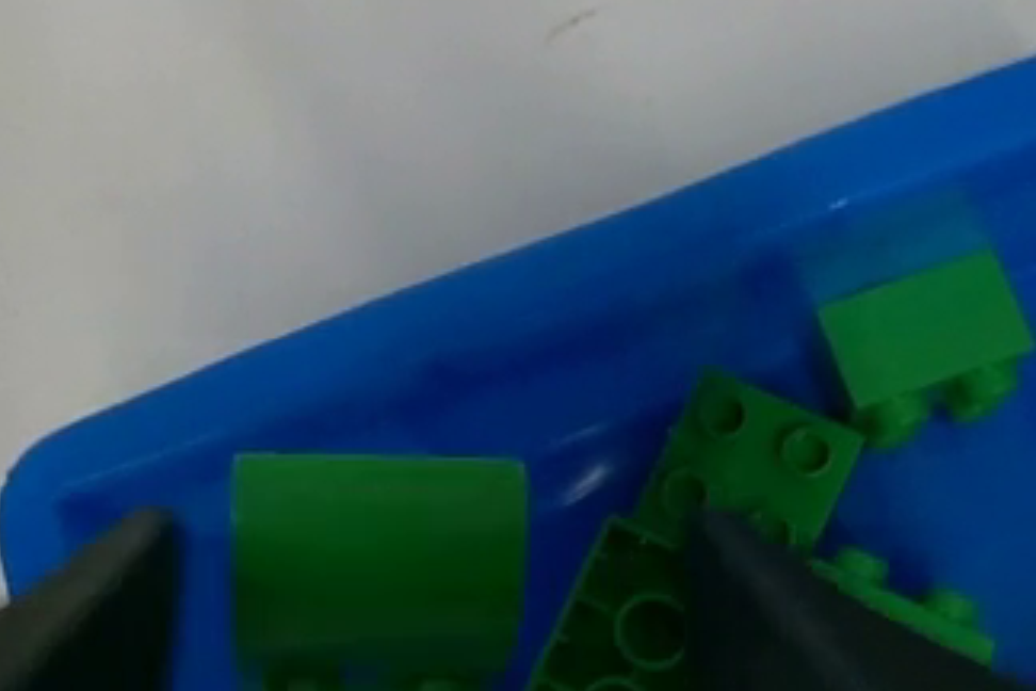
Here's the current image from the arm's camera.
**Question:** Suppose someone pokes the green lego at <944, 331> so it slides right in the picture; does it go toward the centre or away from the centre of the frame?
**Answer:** away from the centre

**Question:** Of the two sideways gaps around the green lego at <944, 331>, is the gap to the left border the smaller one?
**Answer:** no

